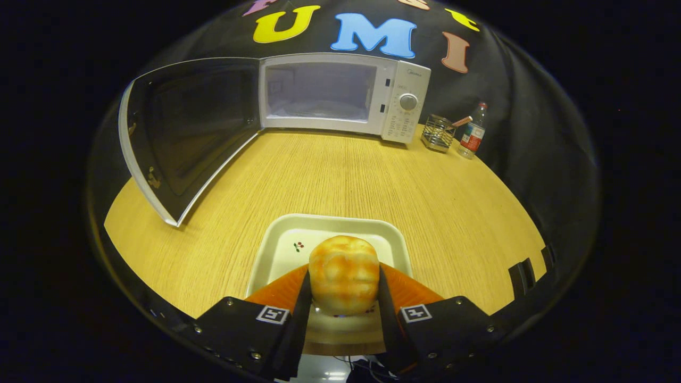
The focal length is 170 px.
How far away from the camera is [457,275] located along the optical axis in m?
0.17

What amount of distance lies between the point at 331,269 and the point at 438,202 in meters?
0.23

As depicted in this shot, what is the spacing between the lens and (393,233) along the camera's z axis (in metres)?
0.19

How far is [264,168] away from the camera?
0.30 meters

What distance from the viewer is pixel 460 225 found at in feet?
0.75

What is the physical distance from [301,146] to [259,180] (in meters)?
0.15

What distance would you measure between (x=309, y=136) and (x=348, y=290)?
1.338ft

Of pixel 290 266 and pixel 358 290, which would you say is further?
pixel 290 266

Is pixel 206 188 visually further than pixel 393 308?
Yes

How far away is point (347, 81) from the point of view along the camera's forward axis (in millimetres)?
315

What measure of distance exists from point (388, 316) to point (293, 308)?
54mm

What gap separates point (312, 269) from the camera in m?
0.12

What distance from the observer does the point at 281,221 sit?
190 mm

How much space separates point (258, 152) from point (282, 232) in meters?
0.25

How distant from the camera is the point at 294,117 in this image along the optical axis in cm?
37.1

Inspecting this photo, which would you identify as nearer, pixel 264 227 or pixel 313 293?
pixel 313 293

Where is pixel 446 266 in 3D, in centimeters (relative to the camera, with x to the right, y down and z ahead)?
(12.7, 9.8, 17.5)

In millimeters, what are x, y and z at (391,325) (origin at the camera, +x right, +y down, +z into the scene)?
(24, 76, 64)

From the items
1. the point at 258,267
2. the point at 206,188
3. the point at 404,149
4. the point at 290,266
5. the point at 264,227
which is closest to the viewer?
the point at 258,267

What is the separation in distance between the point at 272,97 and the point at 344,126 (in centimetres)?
21.0

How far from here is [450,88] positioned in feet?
1.58

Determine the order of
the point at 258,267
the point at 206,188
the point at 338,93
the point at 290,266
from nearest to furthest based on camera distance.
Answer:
the point at 258,267
the point at 290,266
the point at 206,188
the point at 338,93

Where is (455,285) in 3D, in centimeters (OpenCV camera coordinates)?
(13.5, 12.1, 15.4)
